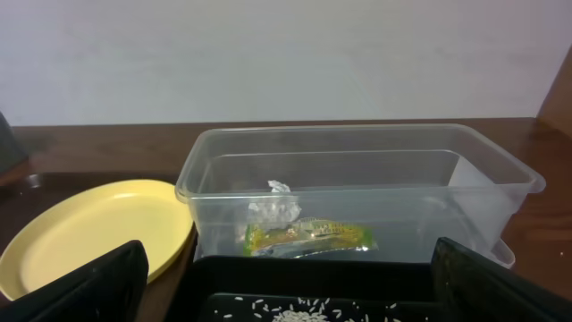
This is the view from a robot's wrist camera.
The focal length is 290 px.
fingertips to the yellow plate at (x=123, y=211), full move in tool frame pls left by 0.205 metres, then down by 0.141 metres, then forward by 0.233 metres
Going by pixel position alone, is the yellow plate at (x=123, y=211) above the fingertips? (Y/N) Y
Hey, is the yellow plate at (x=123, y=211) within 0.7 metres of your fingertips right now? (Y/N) Y
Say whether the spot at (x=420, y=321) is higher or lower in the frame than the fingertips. lower
